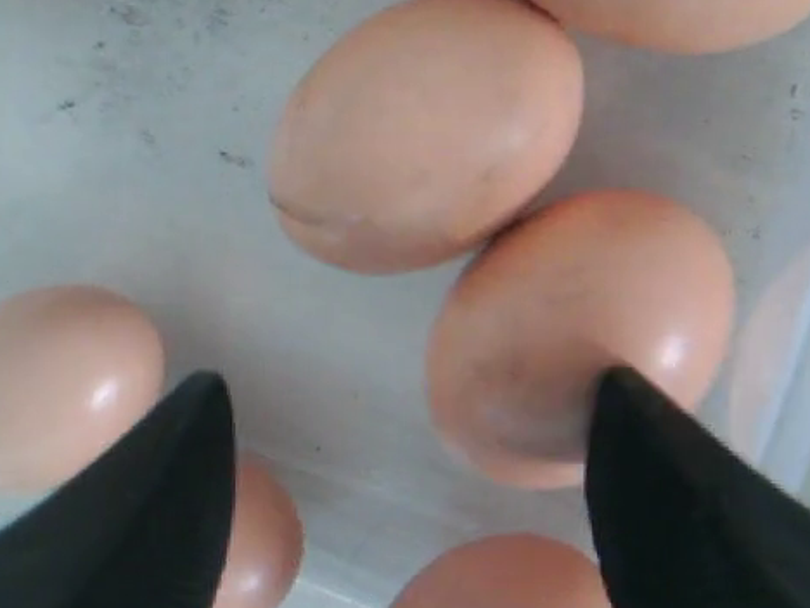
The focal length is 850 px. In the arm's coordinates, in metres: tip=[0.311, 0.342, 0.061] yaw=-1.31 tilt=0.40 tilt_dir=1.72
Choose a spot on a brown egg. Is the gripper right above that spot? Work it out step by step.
Brown egg: at (615, 278)
Where the gripper would land: (450, 388)
Offset right in the picture ≈ 0.022 m
Offset up in the picture ≈ 0.020 m
Picture right, in the arm's axes = (cos(yaw), sin(yaw)) = (cos(-1.31), sin(-1.31)) = (0.258, -0.966)
Picture up, in the arm's axes = (-sin(yaw), cos(yaw)) = (0.966, 0.258)
Move = offset right × picture right + offset up × picture up = 0.022 × (0.258, -0.966) + 0.020 × (0.966, 0.258) = (0.025, -0.016) m
New position = tip + move = (0.311, 0.342) + (0.025, -0.016) = (0.336, 0.326) m
Length of the move = √(0.025² + (-0.016)²) = 0.030 m
Lined up (within 0.02 m)? 0.030 ≥ 0.02, so no
